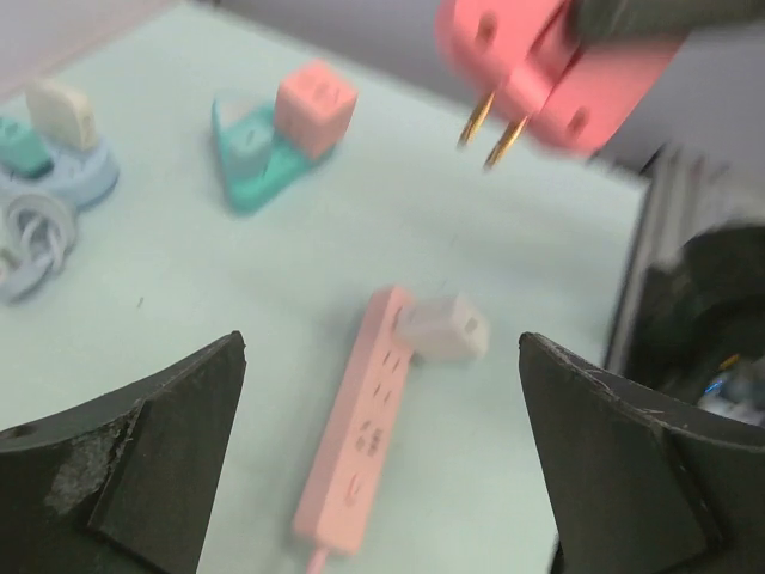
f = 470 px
Which vertical rule-of-thirds line is the red-pink plug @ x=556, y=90 nearer to: right or left?
Answer:
right
If this photo were cut into a left photo and a right photo, which one, left or right, would the brass prong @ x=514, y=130 mostly be missing from?
Answer:
left
In a left-right flipped copy of this picture, which side would the pink power strip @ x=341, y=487 be on relative to the red-pink plug, left or right?
Answer:
right
Advising a photographer using on-camera flash on two matching objects: which risks being underexposed, the pink power strip or the brass prong?
Answer:
the pink power strip
Turning the camera which way, right or left, would succeed in moving the brass prong toward the centre of the frame?
Answer:
right
Sliding a ruler held flat across the picture from its top edge downward, which of the white charger block @ x=445, y=328 or the pink power strip does the ruler reach first?
Answer:
the white charger block
